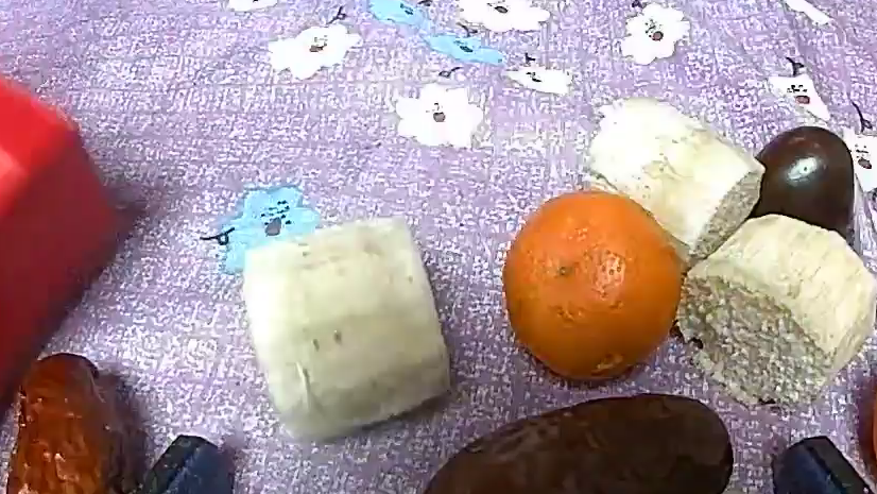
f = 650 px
Based on the photo, is the small orange located at column 591, row 276 too wide to grip with fingers that open to 0.02 metres?
Answer:
Yes.
Across the image, toward the pale cut fruit chunk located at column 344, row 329, which way does the small orange located at column 591, row 276 need to go? Left or right?
Answer:
Left.
Okay, so there's the purple floral cloth located at column 255, row 74. Is the small orange located at column 591, row 276 farther from the camera than that, or closer?
Answer:
Closer.
in this photo, which way does the small orange located at column 591, row 276 have to slide to end up at the purple floral cloth located at column 255, row 74: right or left?
Answer:
Left.
is the purple floral cloth located at column 255, row 74 down or up from the pale cut fruit chunk in the photo? one word answer
Answer:
Up.
Quick check: is the pale cut fruit chunk narrow enough for fingers that open to 0.05 metres?
Answer:
Yes.
To get to the small orange located at column 591, row 276, what vertical direction in the photo does the purple floral cloth located at column 255, row 74 need to move in?
Answer:
Down.
To end up at the purple floral cloth located at column 255, row 74, does the pale cut fruit chunk have to move farther from the camera or closer to it?
Answer:
Farther.
